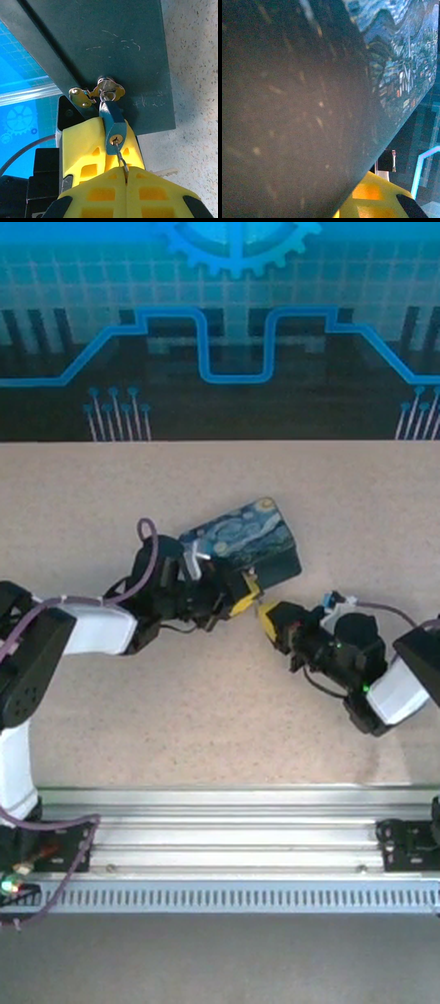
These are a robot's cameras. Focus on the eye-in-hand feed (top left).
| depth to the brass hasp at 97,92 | 12.0 centimeters |
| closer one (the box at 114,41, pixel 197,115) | The box at 114,41 |
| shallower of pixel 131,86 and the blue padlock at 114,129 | The blue padlock at 114,129 |
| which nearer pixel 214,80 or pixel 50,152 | Pixel 214,80 |
